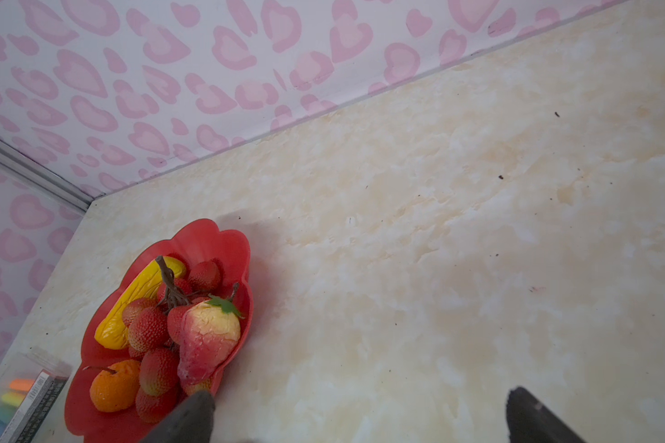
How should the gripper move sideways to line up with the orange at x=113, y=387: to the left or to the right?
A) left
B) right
A)
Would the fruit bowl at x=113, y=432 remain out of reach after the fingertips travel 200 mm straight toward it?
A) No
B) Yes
B)
